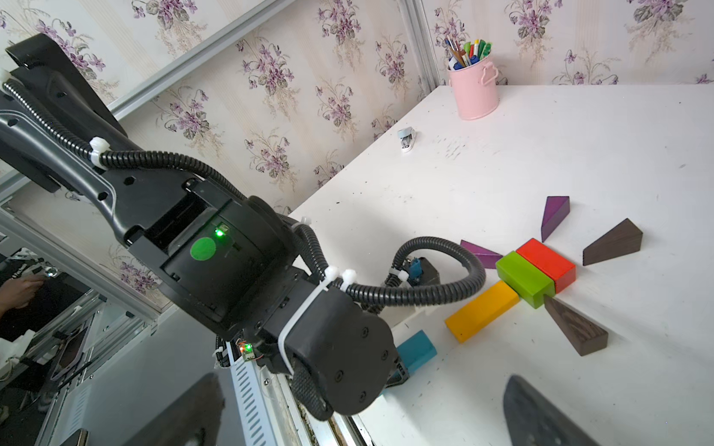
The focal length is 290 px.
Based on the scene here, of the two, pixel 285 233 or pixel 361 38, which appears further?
pixel 361 38

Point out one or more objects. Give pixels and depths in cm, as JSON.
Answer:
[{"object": "green block", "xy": [524, 278], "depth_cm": 34.6}, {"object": "dark brown wedge", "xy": [576, 327], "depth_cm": 29.4}, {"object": "pen cup", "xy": [475, 92], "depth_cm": 65.2}, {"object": "red block", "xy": [547, 263], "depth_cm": 34.7}, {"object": "purple wedge", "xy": [554, 214], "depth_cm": 39.2}]

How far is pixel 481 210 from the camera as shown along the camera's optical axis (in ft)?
1.597

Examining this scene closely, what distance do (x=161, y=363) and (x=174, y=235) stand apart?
1.831 feet

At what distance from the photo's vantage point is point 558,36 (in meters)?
0.613

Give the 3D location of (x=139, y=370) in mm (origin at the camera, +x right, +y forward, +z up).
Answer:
(-469, 612, -296)

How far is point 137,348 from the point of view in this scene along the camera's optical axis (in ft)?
2.200

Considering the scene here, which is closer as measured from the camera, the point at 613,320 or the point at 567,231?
the point at 613,320

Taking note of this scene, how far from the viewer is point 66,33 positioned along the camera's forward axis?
0.512 meters

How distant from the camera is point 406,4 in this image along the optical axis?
2.651ft

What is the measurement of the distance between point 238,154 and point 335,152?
0.271 metres

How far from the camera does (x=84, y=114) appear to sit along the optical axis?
0.213 metres

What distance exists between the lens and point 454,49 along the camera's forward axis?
25.77 inches

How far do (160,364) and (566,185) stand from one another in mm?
815

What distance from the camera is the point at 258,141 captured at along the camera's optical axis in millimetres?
737

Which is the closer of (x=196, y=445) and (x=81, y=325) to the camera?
(x=196, y=445)

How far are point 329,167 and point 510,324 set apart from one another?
0.639m

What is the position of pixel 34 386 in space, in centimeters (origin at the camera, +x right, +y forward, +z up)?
(-92.7, 81.6, -43.8)
